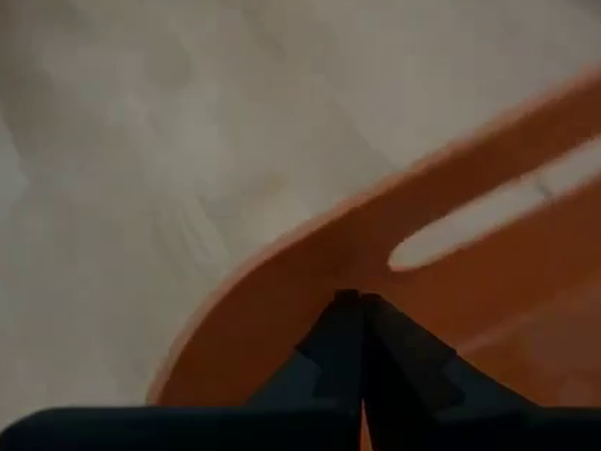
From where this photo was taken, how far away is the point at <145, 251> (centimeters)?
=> approximately 25.2 cm
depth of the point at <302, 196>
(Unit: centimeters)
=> approximately 22.8 cm
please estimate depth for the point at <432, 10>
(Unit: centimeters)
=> approximately 23.3 cm
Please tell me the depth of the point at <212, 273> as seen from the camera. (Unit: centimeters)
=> approximately 23.4 cm
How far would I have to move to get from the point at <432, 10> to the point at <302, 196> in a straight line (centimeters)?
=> approximately 11.3 cm
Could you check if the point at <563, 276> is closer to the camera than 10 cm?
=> no
